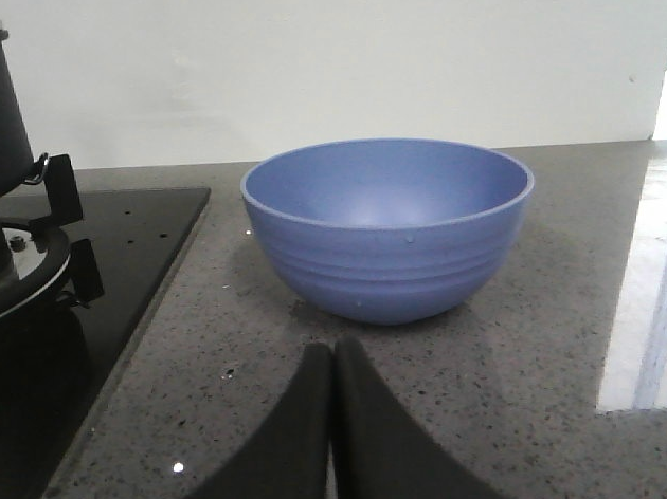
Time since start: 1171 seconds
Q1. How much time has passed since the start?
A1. 1171 seconds

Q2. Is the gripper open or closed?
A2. It looks closed

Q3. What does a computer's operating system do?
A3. It manages the computer's hardware and lets other programs run.

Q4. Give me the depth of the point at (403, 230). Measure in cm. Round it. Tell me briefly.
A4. Roughly 20 cm from the viewpoint.

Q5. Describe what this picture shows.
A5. A blue bowl sits on a speckled grey surface, with dark equipment at the left and a dark, blurry gripper at the bottom.

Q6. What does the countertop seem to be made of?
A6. It seems to be made of speckled stone, like granite.

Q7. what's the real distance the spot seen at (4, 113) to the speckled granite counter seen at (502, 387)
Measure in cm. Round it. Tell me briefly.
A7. They're about 30 cm apart.

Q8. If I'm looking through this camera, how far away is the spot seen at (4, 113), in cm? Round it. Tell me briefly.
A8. Somewhere near 29 cm.

